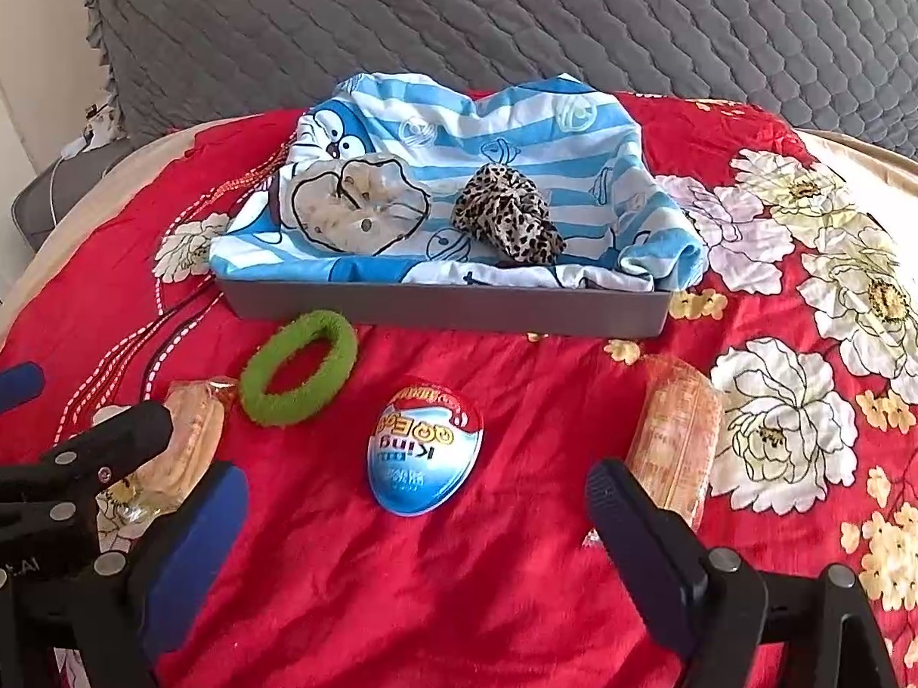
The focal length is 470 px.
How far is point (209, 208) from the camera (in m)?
0.424
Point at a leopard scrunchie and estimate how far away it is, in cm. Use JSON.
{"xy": [504, 215], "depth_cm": 28.7}
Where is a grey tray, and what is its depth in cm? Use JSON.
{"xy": [447, 311], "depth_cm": 27.8}
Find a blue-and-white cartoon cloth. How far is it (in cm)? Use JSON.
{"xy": [499, 125], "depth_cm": 37.4}
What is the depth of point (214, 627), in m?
0.179
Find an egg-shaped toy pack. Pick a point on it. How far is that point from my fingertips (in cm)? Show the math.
Where the fingertips would meet: pixel (424, 464), depth ≈ 12.9 cm
Egg-shaped toy pack: pixel (425, 449), depth ≈ 19.9 cm
Ahead = object depth - fingertip depth = 19.9 - 12.9 = 7.0 cm
Right of the fingertips ≈ 0.1 cm
Down from the fingertips ≈ 1.3 cm
Distance = sqrt(ahead^2 + right^2 + down^2) = sqrt(7.0^2 + 0.1^2 + 1.3^2) = 7.1 cm
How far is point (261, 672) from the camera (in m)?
0.160
